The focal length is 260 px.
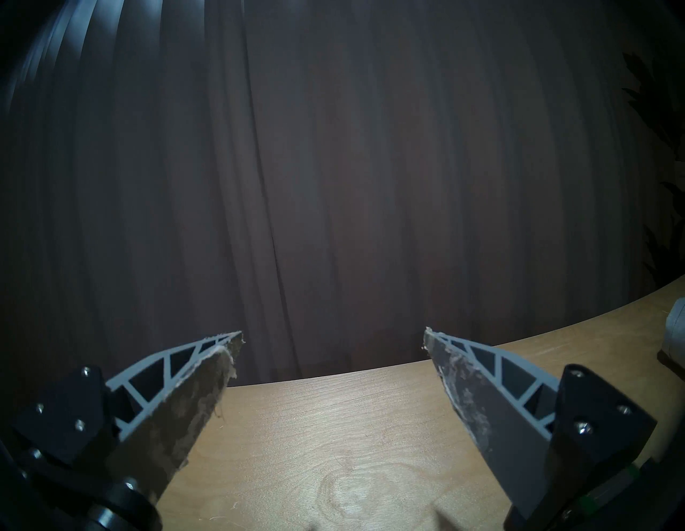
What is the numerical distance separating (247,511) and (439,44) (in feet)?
3.908

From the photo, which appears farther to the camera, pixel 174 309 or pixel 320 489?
pixel 174 309

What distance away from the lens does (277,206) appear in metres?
0.851

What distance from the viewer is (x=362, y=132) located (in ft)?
2.665

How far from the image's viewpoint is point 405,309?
2.976 ft

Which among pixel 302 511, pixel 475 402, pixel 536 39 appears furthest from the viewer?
pixel 536 39

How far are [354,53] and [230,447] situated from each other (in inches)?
40.97

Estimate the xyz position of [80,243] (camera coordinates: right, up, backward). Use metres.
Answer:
(-1.003, 0.081, -0.849)

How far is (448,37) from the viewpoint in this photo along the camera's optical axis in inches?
29.72

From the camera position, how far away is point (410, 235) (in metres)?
0.866

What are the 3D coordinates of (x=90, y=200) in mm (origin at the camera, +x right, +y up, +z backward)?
(-934, 242, -828)

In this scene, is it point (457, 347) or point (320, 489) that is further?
point (320, 489)

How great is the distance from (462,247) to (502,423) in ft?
2.953

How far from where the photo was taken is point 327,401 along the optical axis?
31.4 centimetres

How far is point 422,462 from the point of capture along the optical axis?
0.685 ft

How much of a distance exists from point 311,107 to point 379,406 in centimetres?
85.2

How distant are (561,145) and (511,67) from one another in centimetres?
33.6

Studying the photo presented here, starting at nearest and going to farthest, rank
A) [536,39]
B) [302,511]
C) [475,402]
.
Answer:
[475,402]
[302,511]
[536,39]

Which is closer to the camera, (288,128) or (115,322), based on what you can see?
(288,128)

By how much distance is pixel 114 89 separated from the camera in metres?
0.771

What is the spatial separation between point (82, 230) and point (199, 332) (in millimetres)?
616

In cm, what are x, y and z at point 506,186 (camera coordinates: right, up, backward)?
(58.0, 26.3, -83.0)

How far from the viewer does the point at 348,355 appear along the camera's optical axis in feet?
3.064
